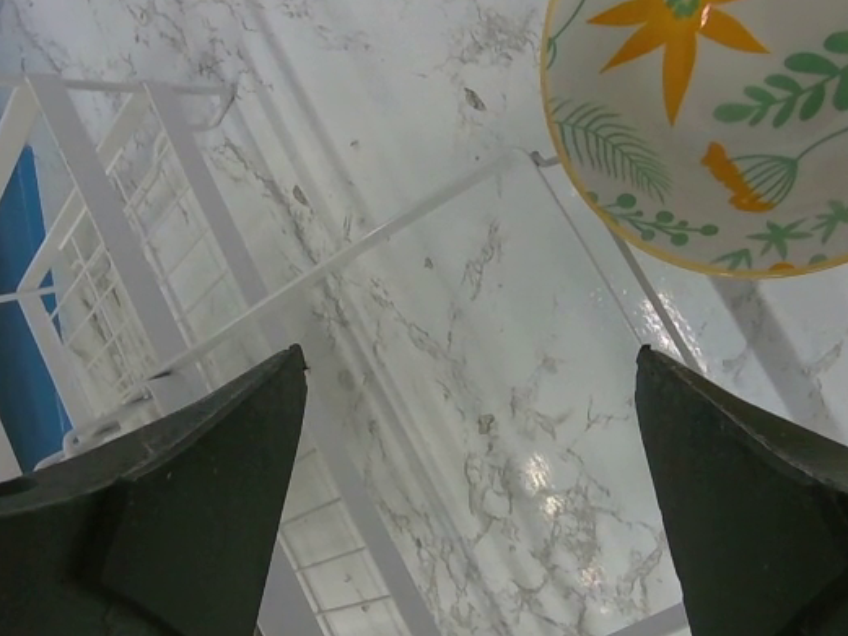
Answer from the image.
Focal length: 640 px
Measured from the camera, the patterned bowl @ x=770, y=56 is 19.9 centimetres away.
Centering the tool tip on the patterned bowl calls for a sideways translation of 9.5 centimetres to the right.
